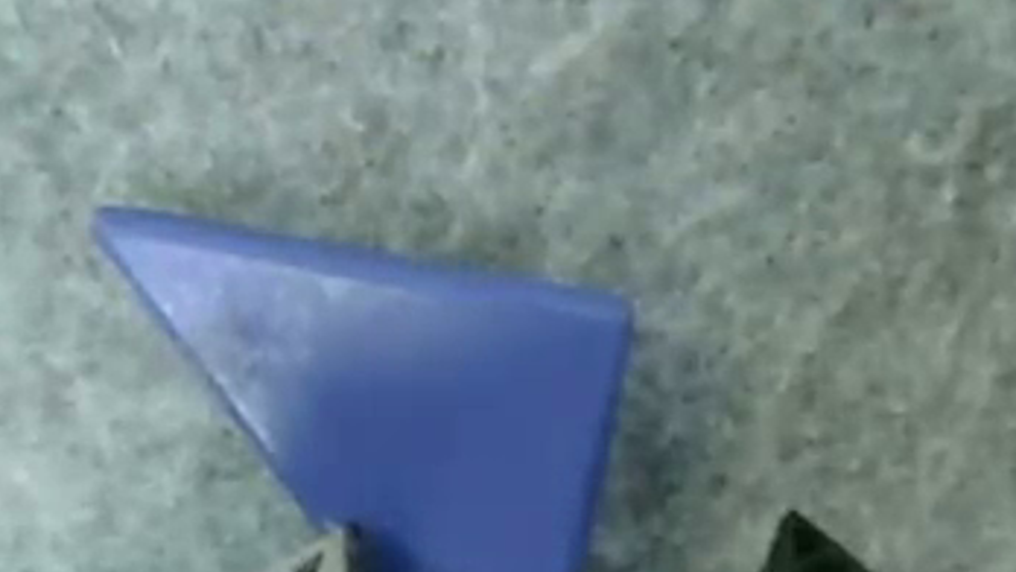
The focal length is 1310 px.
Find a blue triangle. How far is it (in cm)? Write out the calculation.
Location: (430, 404)
Edges: (304, 505), (581, 290)
Apparent span = √((581 − 304)² + (505 − 290)²) = 351 px
Actual span ≈ 2.9 cm
Distance = focal length × actual span ÷ apparent span = 1310 × 2.9 ÷ 351 = 10.8 cm
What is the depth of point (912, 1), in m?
0.109
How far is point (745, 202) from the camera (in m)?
0.112
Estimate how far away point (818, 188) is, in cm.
11.2
